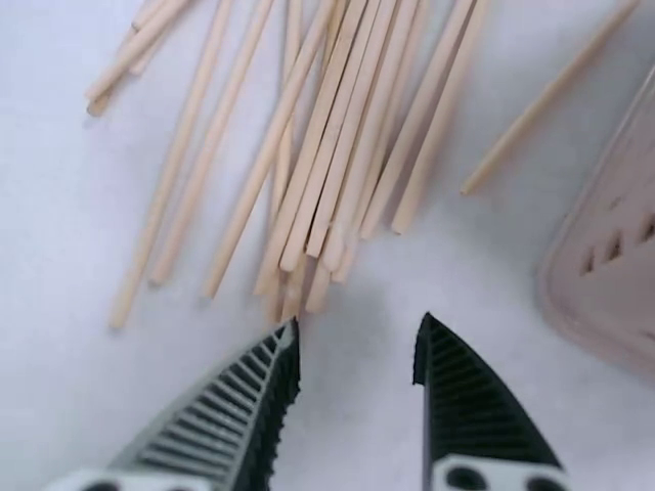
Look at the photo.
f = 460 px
Tell me the distance from the viewpoint to pixel (89, 422). Measure in cm. No need to be exact.
18 centimeters.

Can you tell me whether pixel (185, 60) or pixel (522, 294) is closer to the camera?
Pixel (522, 294).

For my depth test, please say which of pixel (516, 250) and pixel (220, 54) is the farther object.
Pixel (220, 54).

What's the depth of pixel (647, 439) in this frame (cm)? No need to be exact.
13 centimeters.

What's the distance to pixel (17, 35) from the camera position (cm)? No need to be exact.
23 centimeters.

dist pixel (185, 60) to pixel (522, 294) (cm)? No need to be exact.
16 centimeters.

Calculate the distance from pixel (89, 422) to pixel (516, 250). Measure in cm. No need to be exact.
17 centimeters.

How long would a straight line from pixel (220, 54) to pixel (17, 35) be (cm)? No need to be exact.
11 centimeters.

